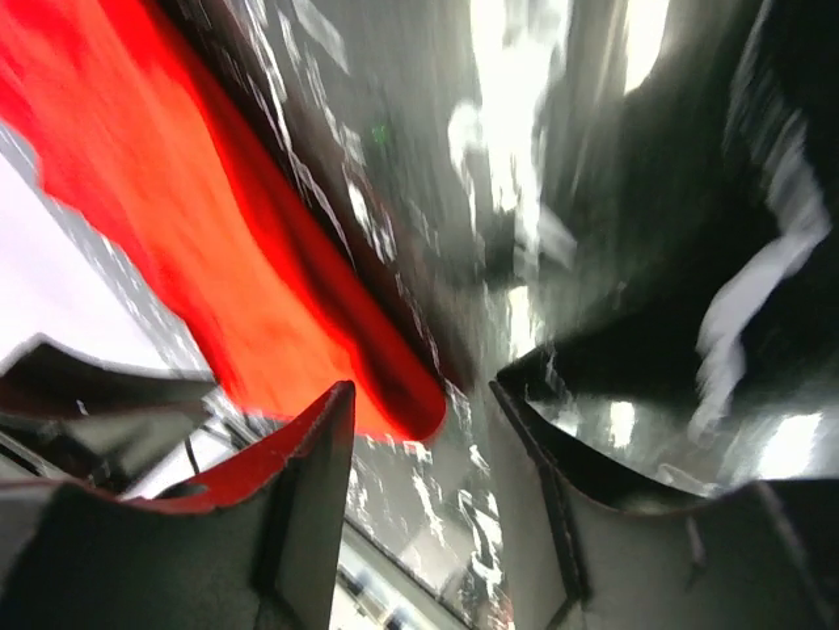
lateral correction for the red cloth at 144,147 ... Left.
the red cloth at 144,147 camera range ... 18.7cm.
